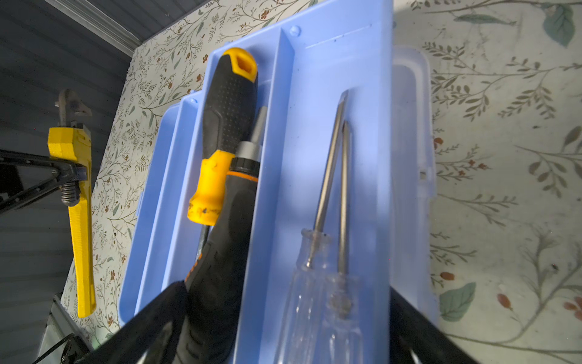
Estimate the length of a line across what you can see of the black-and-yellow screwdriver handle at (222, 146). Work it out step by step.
Actual size ≈ 10.9 cm
Edges: (209, 224), (240, 48)
Size in pixels = √((240 − 209)² + (224 − 48)²) = 179 px
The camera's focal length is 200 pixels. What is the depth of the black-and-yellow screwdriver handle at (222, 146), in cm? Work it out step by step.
Depth = focal length × actual size / size in pixels = 200 × 10.9 / 179 = 12.2 cm
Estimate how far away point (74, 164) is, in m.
0.220
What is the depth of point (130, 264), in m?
0.194
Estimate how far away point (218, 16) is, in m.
0.417
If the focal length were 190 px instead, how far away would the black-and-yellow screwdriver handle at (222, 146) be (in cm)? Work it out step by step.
Depth = focal length × actual size / size in pixels = 190 × 10.9 / 179 = 11.6 cm
